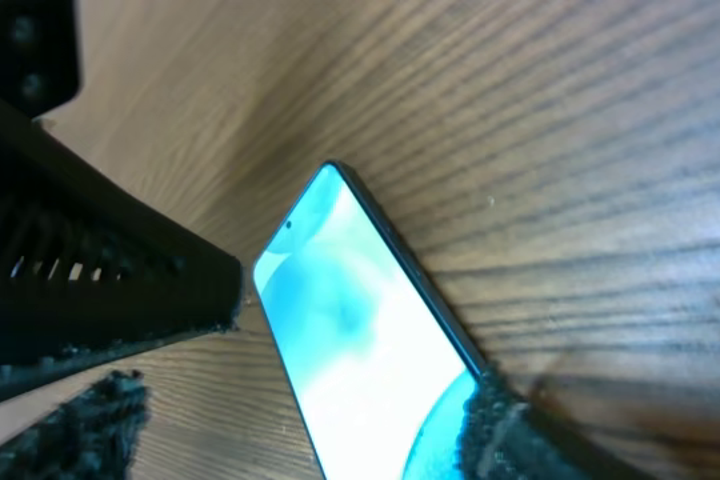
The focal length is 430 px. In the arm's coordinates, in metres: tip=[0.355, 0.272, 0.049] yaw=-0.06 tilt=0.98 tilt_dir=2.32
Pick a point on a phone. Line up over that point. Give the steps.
Phone: pixel (378, 352)
Going straight down, the gripper lands at: (437, 376)
Gap right in the image ≈ -0.022 m
Gap up in the image ≈ 0.007 m
Image right, in the arm's axes = (cos(yaw), sin(yaw)) = (cos(-0.06), sin(-0.06)) = (0.998, -0.060)
Image up, in the arm's axes = (-sin(yaw), cos(yaw)) = (0.060, 0.998)
Move = gap right · image right + gap up · image up = -0.022 · (0.998, -0.060) + 0.007 · (0.060, 0.998) = (-0.022, 0.008) m
Target = tip + move = (0.355, 0.272) + (-0.022, 0.008) = (0.333, 0.280) m
Distance to move = √((-0.022)² + 0.008²) = 0.023 m
Lined up already (within 0.02 m)? 0.023 ≥ 0.02, so no
